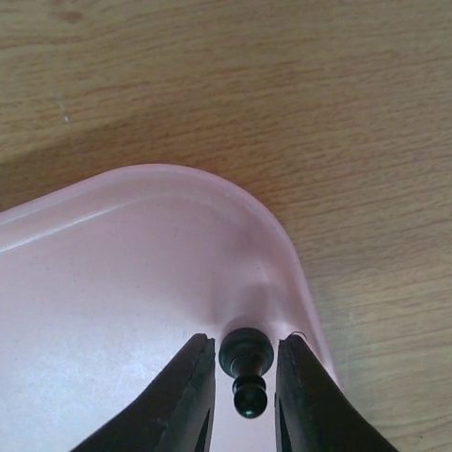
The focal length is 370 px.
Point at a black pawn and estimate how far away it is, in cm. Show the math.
Pixel: (247, 350)
Edge pixels: (246, 328), (246, 417)
Apparent size = 417 - 328 = 89 px
Real size: about 2.4 cm
Depth = focal length * real size / apparent size = 370 * 2.4 / 89 = 10.0 cm
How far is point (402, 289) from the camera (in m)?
0.109
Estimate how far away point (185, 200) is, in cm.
9.3
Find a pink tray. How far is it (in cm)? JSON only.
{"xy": [77, 289], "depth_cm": 9.9}
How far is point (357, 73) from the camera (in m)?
0.089
